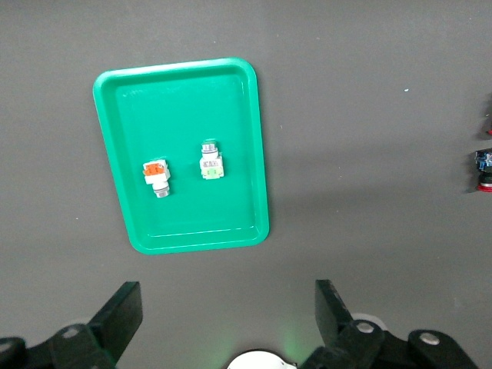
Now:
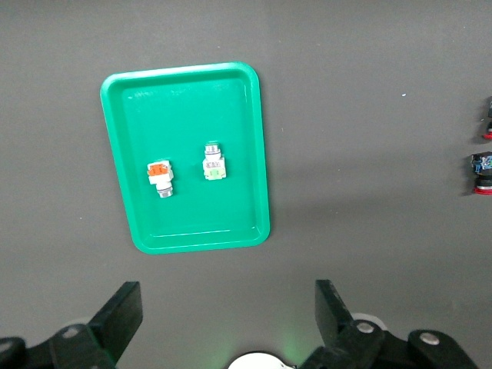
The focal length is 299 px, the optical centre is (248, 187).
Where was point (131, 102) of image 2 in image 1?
[126, 100]
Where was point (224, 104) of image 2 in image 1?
[220, 101]
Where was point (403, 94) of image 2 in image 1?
[406, 90]
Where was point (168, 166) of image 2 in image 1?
[165, 165]
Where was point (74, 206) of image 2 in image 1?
[70, 206]
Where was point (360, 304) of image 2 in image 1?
[361, 304]
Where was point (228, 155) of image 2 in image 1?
[226, 154]
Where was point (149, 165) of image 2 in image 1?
[145, 165]
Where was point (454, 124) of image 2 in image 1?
[458, 120]
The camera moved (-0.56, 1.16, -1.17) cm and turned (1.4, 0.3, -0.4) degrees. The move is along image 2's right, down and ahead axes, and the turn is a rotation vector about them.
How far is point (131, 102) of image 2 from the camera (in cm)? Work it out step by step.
Match in image 1: (126, 100)
Lens distortion: small
Corrected for the turn = (126, 100) rotated by (-1.4, -0.3, 0.4) degrees = (126, 107)
Disparity in x = 126 - 131 = -5 px, too small to triangulate
Estimated depth ~ 52.0 cm
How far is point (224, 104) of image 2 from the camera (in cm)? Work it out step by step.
Match in image 1: (220, 101)
Lens distortion: small
Corrected for the turn = (220, 101) rotated by (-1.4, -0.3, 0.4) degrees = (219, 109)
Disparity in x = 219 - 224 = -5 px, too small to triangulate
Estimated depth ~ 52.2 cm
